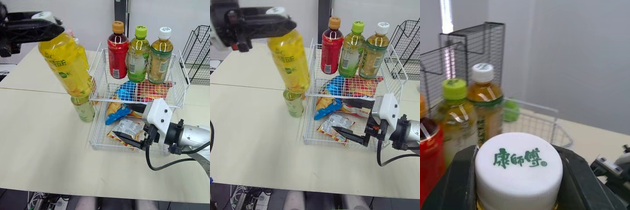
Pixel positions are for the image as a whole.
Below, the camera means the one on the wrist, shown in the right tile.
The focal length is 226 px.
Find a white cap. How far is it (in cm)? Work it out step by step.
Position in the image: (518, 168)
Edges: (477, 179), (561, 179)
Apparent span = 561 - 477 = 84 px
Actual span: about 2.8 cm
Depth = focal length * actual span / apparent span = 226 * 2.8 / 84 = 7.5 cm
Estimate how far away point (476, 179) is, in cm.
7.9
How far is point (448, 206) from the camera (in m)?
0.062
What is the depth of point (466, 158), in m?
0.081
